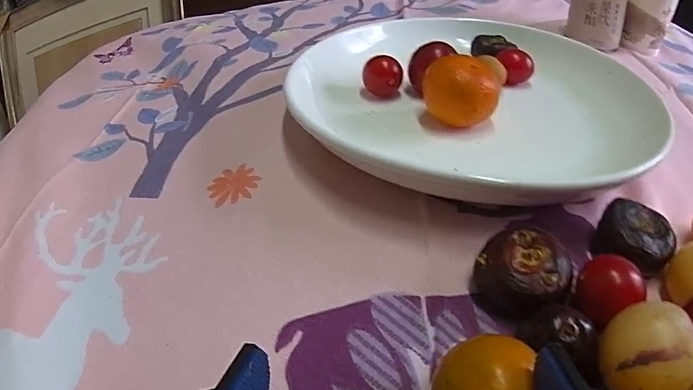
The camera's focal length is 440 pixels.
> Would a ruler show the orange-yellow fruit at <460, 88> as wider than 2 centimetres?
Yes
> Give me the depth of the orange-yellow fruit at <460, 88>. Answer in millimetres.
About 237 millimetres
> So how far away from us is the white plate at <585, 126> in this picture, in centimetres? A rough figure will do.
About 27 centimetres
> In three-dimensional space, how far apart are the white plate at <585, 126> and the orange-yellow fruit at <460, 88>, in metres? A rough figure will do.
About 0.10 metres
